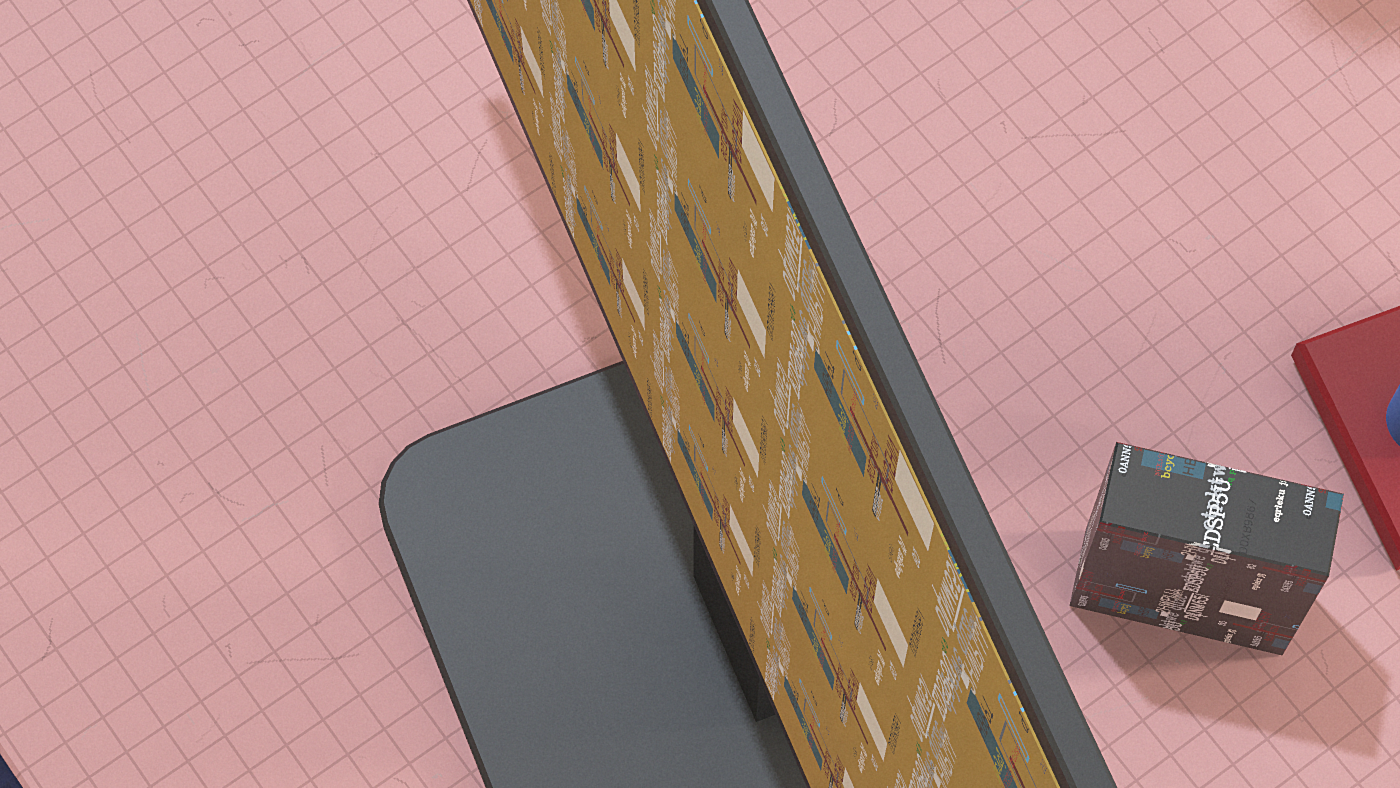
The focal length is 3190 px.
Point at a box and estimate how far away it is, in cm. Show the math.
Pixel: (1205, 549)
Endpoints: (1088, 523), (1327, 577)
Apparent size = √((1327 - 1088)² + (577 - 523)²) = 245 px
Actual size ≈ 7.6 cm
Depth = focal length · actual size / apparent size = 3190 · 7.6 / 245 = 99.0 cm
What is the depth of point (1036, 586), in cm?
108.3
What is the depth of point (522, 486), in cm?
108.6
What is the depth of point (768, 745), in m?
1.05
